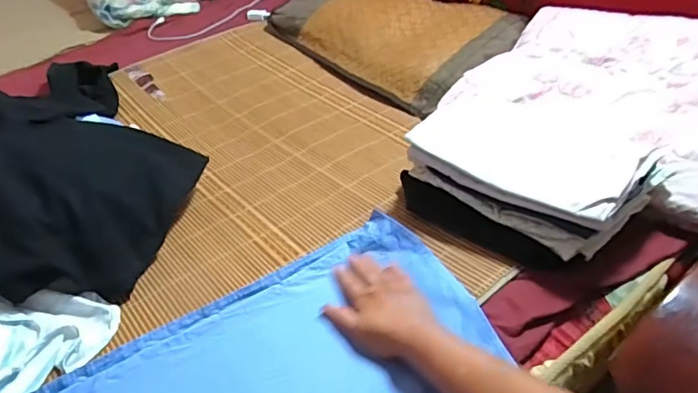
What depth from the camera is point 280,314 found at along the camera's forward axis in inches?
24.43

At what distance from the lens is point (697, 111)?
0.77m

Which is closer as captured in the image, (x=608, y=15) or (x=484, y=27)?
(x=608, y=15)

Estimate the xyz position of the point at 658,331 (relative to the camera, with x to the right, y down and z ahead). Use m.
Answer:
(0.273, 0.122, 0.483)

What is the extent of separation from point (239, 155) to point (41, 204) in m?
0.36

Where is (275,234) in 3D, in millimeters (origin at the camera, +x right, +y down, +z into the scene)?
(-111, 57, 746)

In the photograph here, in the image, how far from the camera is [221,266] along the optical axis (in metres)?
0.70

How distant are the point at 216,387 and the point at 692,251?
0.61 metres

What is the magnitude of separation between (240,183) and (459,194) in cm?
35.6

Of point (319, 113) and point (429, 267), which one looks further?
point (319, 113)

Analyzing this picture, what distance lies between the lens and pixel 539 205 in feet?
2.08

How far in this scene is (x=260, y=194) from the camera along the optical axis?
0.82 meters

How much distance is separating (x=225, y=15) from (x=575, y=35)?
896mm

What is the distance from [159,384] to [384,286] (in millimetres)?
280

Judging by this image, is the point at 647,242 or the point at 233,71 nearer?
the point at 647,242

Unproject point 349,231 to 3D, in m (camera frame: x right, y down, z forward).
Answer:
(-0.002, 0.051, 0.736)

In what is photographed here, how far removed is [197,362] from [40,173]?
0.33 meters

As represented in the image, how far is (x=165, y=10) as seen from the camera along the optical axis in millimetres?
1408

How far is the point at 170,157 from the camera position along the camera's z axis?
783mm

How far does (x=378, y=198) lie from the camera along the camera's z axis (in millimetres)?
795

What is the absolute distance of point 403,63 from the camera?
104.5 cm

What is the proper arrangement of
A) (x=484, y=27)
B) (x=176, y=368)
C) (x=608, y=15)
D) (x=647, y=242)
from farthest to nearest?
(x=484, y=27) > (x=608, y=15) > (x=647, y=242) > (x=176, y=368)

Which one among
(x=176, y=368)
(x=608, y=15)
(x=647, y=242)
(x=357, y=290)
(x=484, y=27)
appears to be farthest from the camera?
(x=484, y=27)
